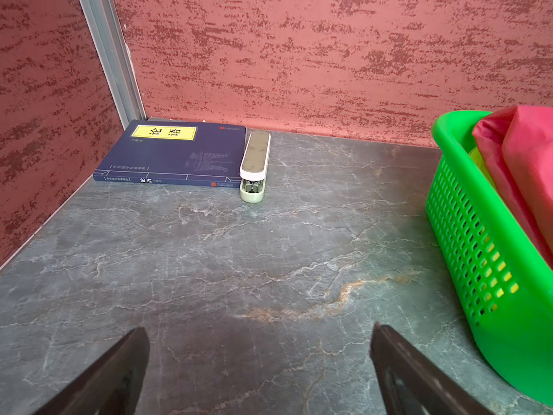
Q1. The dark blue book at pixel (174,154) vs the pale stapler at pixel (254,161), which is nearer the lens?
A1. pale stapler

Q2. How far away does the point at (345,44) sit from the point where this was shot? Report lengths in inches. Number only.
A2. 14.1

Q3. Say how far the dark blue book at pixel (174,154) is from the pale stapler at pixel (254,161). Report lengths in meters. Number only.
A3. 0.127

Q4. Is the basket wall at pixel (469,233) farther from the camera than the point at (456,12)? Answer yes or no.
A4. No

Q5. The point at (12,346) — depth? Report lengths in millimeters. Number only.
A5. 155

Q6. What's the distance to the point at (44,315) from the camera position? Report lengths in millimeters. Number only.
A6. 171

